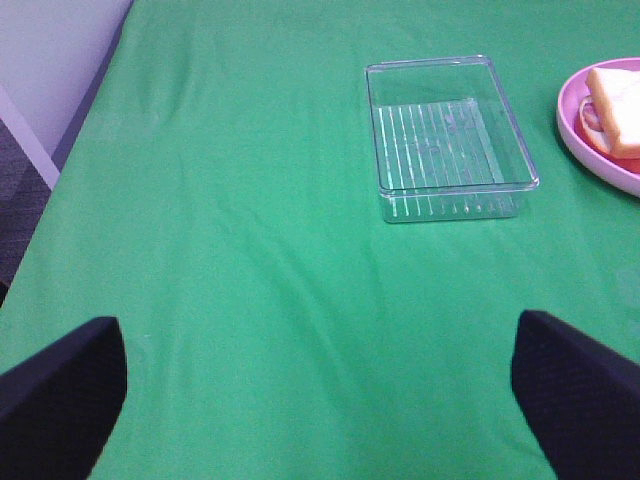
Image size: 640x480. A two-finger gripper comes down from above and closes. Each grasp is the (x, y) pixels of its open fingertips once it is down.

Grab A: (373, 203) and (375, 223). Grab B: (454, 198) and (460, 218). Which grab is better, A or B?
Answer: B

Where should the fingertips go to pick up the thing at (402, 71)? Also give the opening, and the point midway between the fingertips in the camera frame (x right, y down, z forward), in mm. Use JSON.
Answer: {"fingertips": [[466, 113], [524, 117]], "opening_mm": 56, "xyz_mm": [181, -105, 508]}

